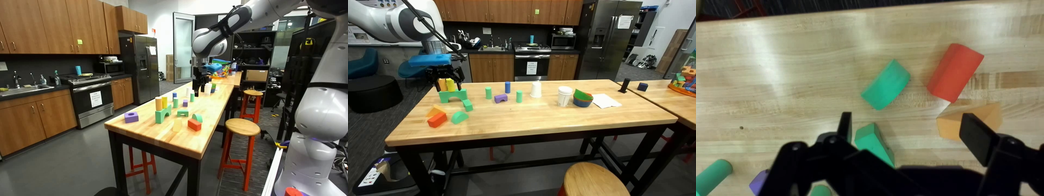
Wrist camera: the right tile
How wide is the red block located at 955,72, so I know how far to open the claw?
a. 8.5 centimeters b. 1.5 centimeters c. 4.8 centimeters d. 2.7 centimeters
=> c
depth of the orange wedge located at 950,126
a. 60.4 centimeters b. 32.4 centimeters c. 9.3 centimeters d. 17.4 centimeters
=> b
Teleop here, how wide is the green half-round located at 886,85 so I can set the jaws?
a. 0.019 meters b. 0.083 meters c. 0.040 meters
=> c
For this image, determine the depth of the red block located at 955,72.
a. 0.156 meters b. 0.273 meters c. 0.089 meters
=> b
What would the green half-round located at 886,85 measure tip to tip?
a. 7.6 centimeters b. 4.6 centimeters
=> a
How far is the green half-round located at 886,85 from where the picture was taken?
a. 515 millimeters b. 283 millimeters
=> b
